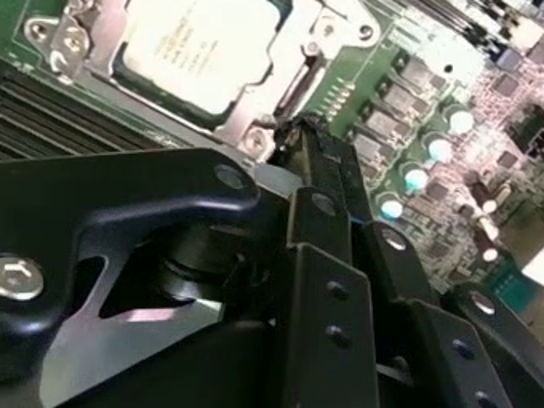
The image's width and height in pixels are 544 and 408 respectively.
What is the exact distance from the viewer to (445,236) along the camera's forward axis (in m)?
0.254

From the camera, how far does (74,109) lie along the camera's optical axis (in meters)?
0.224

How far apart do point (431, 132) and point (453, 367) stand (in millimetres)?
152

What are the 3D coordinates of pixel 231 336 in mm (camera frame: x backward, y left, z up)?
(-87, 6, -18)

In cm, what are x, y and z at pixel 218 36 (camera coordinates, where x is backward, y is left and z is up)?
(-20.6, 1.7, 5.5)

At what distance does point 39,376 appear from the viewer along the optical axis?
0.257 feet

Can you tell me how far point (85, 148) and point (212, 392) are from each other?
173mm

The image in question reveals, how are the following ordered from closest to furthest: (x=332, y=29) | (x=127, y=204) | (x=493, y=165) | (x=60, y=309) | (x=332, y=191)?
(x=60, y=309)
(x=127, y=204)
(x=332, y=191)
(x=332, y=29)
(x=493, y=165)

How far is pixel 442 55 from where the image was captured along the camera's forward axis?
0.714 ft

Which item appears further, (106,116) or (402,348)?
(106,116)

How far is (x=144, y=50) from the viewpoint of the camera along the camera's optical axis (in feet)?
0.684

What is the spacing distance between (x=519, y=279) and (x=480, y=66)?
90mm

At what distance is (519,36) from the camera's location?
0.645ft

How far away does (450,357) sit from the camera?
9.2cm

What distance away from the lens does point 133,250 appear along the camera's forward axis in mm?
102

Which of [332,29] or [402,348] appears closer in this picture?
[402,348]

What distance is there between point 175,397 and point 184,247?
40 millimetres

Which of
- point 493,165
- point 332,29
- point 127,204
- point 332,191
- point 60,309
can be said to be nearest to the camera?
point 60,309

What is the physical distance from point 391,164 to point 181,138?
0.078m

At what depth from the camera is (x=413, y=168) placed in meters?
0.231

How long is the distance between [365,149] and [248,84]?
0.048 meters

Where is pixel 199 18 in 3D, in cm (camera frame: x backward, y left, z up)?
(-20.3, 2.3, 6.0)

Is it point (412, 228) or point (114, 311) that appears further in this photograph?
point (412, 228)
